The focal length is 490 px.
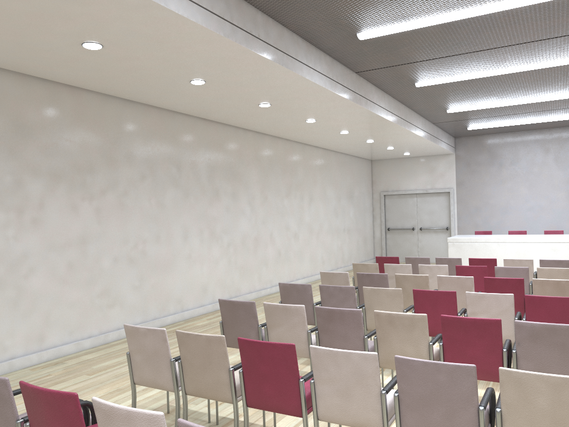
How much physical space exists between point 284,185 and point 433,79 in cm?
428

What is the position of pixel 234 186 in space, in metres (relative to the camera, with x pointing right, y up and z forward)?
(-1.00, 0.54, 9.75)

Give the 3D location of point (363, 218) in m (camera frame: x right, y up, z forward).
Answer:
(2.56, -0.14, 16.06)

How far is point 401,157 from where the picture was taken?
16.3m

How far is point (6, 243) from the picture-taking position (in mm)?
5727

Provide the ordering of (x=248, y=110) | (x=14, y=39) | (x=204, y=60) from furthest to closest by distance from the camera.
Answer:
(x=248, y=110) > (x=204, y=60) > (x=14, y=39)

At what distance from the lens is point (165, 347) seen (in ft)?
12.3

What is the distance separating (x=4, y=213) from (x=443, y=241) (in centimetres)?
1316

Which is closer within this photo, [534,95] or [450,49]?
[450,49]

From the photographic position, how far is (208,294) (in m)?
8.97

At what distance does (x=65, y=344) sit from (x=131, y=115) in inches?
134

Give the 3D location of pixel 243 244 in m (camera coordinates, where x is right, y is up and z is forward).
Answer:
(-0.84, -0.63, 9.97)

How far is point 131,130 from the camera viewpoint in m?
7.45

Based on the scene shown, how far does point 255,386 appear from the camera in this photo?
11.1ft

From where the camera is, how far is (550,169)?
14.3 meters

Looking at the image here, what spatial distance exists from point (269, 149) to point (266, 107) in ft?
9.86

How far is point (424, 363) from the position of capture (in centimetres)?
275

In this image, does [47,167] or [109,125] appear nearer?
[47,167]

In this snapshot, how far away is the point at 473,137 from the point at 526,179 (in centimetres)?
200

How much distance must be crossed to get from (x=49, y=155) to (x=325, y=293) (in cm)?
386

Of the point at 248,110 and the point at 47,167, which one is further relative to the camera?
the point at 248,110

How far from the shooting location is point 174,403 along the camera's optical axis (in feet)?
15.0

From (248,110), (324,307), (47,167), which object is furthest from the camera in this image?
(248,110)
